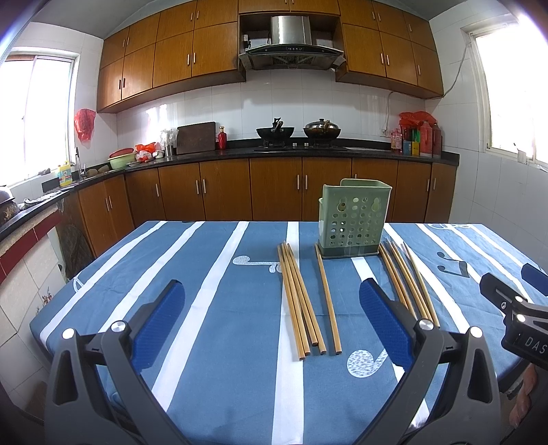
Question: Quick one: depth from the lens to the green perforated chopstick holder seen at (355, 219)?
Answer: 36.3 cm, roughly.

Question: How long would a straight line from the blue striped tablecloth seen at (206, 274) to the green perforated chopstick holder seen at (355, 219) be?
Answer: About 28.5 cm.

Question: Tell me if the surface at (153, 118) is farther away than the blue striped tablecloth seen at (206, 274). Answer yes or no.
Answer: yes

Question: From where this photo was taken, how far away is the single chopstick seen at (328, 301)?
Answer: The depth is 27.6 cm.

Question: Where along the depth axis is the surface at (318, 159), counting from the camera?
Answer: I'd estimate 143.6 cm.

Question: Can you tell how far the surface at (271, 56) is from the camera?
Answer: It's 132.7 cm away.

